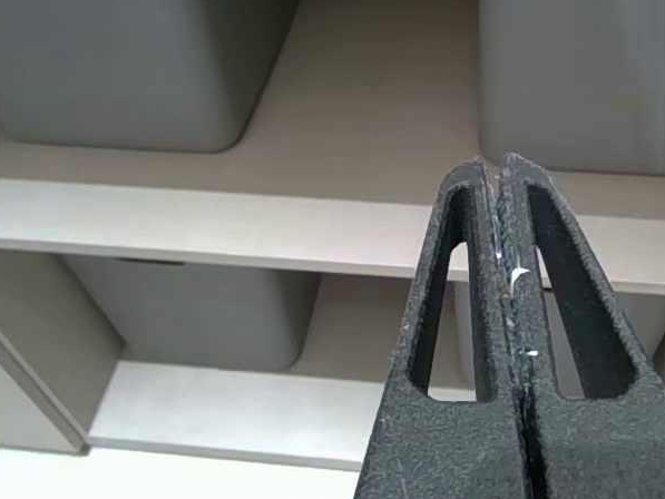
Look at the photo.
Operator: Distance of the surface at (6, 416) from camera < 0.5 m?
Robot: No
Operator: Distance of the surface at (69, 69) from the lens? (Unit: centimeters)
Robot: 58.5 cm
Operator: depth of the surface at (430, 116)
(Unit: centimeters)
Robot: 65.2 cm
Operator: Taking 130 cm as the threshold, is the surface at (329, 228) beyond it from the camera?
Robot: No
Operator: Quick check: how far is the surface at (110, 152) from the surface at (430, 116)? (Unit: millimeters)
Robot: 284 mm
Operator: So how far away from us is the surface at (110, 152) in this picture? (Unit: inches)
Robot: 26.0 in
